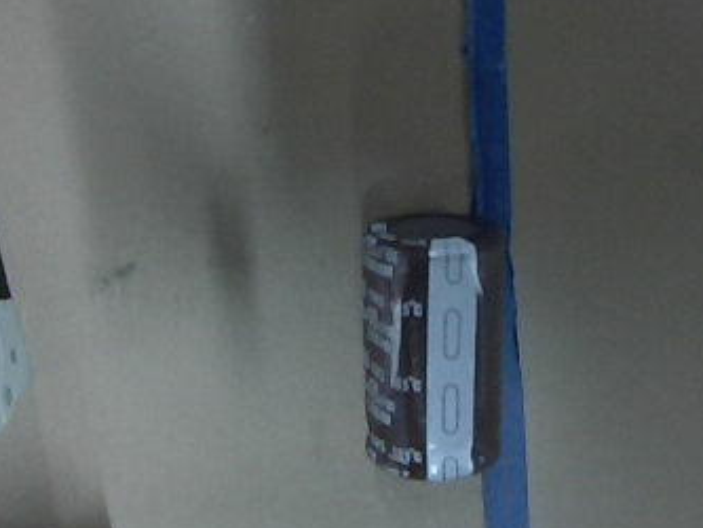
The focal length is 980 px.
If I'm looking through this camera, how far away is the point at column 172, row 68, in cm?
It's roughly 21 cm from the lens.
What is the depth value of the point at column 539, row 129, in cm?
That's 21 cm.
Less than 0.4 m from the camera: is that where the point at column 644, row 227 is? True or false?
true
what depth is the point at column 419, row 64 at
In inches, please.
8 in from the camera.
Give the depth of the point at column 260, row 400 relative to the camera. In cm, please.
Maybe 23 cm.
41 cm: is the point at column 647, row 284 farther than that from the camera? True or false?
false
